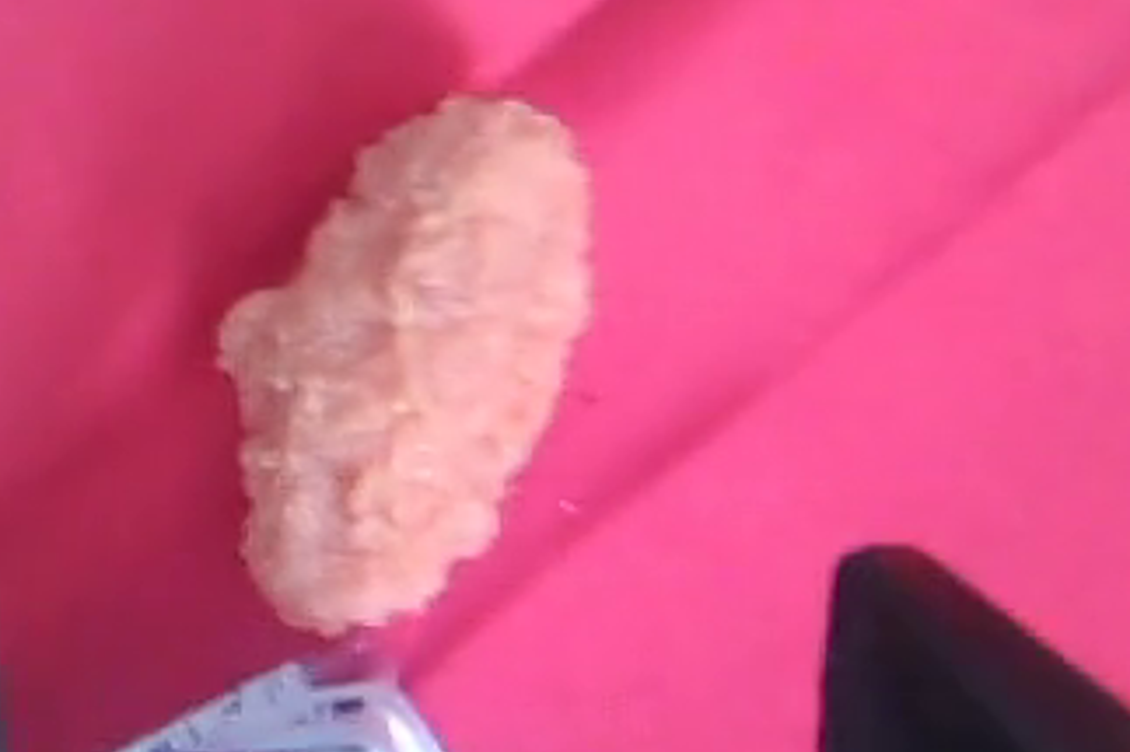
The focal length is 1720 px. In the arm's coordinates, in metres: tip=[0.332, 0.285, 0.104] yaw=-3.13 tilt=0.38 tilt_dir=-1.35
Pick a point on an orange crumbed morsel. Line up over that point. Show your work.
Orange crumbed morsel: at (414, 365)
Where the gripper would land: (443, 484)
Offset right in the picture: about -0.004 m
Offset up in the picture: about 0.015 m
Picture right, in the arm's axes = (cos(yaw), sin(yaw)) = (cos(-3.13), sin(-3.13)) = (-1.000, -0.012)
Picture up, in the arm's axes = (-sin(yaw), cos(yaw)) = (0.012, -1.000)
Move = offset right * picture right + offset up * picture up = -0.004 * (-1.000, -0.012) + 0.015 * (0.012, -1.000) = (0.004, -0.015) m
Goal = tip + move = (0.332, 0.285) + (0.004, -0.015) = (0.336, 0.270) m
Distance to move = sqrt(0.004^2 + (-0.015)^2) = 0.016 m
Lined up before the move (within 0.02 m)? 0.016 < 0.02, so yes
